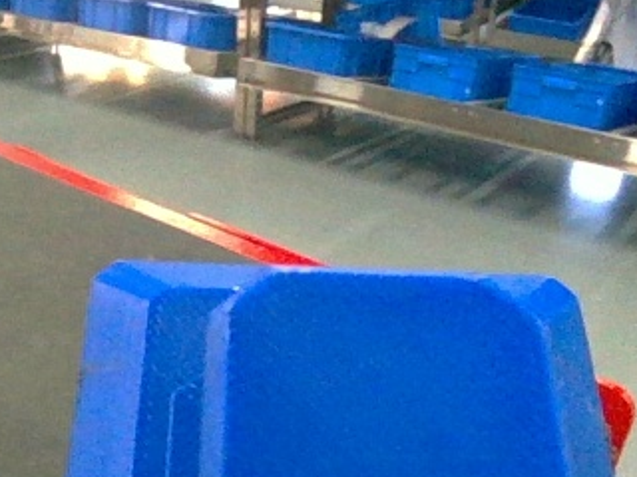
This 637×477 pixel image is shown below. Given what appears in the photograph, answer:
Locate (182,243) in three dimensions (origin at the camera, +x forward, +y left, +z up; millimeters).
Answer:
(670, 114, -5)

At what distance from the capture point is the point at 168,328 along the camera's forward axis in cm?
6.8

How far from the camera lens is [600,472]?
0.07 m

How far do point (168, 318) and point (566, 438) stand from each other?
0.03 meters

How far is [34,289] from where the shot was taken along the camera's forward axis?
0.57 m

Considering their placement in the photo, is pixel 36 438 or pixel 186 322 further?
pixel 36 438

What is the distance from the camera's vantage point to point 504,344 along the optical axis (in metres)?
0.07

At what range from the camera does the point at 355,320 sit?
0.07 m

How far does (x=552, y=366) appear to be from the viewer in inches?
2.74

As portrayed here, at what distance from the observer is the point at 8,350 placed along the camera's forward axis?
1.618ft

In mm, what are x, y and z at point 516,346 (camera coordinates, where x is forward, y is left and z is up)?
(69, -17, -9)

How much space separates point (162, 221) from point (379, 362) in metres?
0.65

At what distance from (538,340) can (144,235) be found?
0.63 m

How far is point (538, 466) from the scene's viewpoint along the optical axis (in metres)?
0.07

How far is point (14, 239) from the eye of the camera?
655mm

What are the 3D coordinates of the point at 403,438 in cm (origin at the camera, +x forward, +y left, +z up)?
(6.3, -0.7, -1.6)

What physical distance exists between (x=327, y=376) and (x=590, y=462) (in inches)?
0.92

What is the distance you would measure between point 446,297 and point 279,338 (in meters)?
0.02
